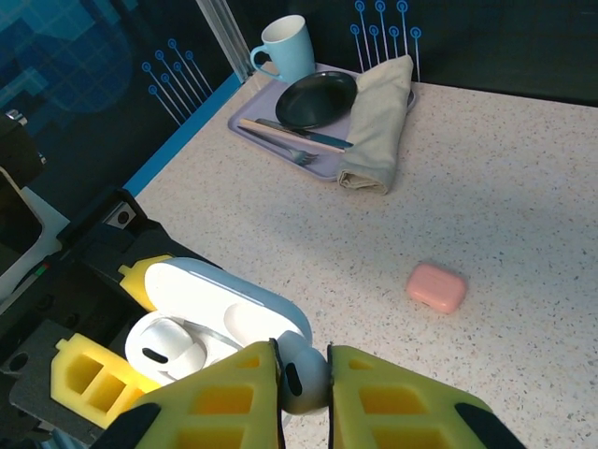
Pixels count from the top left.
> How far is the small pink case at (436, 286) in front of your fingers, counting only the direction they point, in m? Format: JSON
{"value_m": 0.257}
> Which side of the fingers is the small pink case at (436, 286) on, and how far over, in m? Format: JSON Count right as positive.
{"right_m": 0.144}
